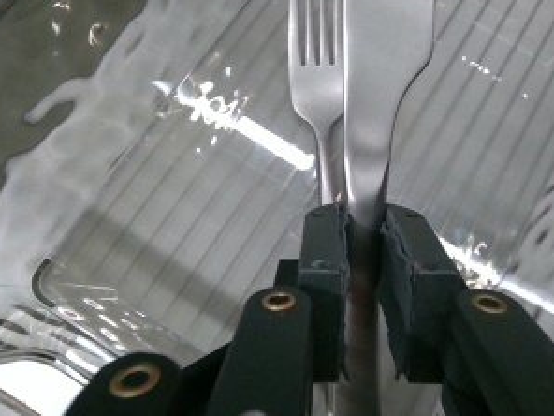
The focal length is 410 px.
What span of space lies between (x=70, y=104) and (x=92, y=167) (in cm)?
3.2

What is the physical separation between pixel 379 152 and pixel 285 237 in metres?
0.068

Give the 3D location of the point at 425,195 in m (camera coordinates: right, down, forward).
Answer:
(0.059, -0.005, 0.156)

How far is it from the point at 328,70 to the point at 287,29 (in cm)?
2.8

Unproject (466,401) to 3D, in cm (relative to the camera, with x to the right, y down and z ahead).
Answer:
(3.0, 3.1, 6.2)

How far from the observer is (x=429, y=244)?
0.080m

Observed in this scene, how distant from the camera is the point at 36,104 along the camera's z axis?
11.6cm

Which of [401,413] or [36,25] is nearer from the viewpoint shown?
[36,25]

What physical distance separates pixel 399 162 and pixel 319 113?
38 mm

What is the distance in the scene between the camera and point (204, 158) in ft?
0.539

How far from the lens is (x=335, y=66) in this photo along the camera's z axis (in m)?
0.165

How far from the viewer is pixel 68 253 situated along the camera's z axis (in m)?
0.159

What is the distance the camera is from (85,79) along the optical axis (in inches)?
4.98

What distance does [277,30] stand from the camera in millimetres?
175

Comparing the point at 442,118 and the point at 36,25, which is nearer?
the point at 36,25

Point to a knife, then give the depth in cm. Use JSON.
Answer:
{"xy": [382, 94], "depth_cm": 9.2}

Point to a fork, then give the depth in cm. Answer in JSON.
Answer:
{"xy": [317, 66], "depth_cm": 16.6}

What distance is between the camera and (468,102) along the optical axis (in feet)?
0.536

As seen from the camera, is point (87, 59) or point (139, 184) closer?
point (87, 59)
